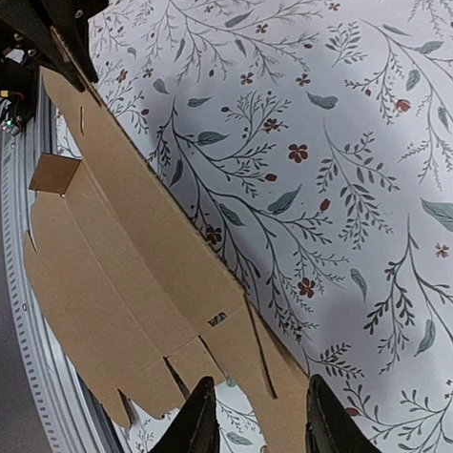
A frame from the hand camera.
Question: is the cardboard located at [129, 283] right of your jaws? (Y/N)
Answer: N.

Question: Would a 7 centimetres advance of the gripper push its fingertips past the spot where they're even with the cardboard located at [129, 283]? (Y/N)
Answer: N.

